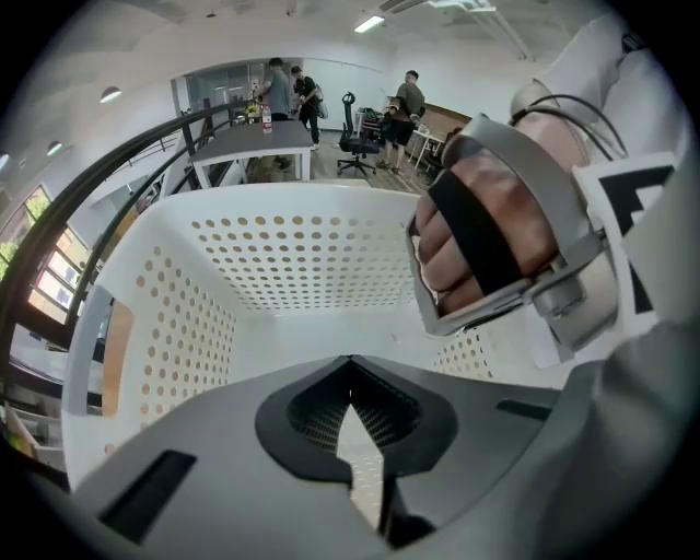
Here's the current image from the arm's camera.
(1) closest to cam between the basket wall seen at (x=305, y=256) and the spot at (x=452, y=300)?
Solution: spot at (x=452, y=300)
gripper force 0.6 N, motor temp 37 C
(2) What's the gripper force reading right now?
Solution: The gripper force reads 0.6 N.
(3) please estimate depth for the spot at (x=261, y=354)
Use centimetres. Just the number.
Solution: 22.3
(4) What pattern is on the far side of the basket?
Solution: rows of small holes
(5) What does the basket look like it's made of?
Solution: It looks like plastic.
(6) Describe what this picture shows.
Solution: A gripper reaches into an empty-looking white basket beside a hand strapped into a grey device, with a few people, a table and an office chair in the room behind.
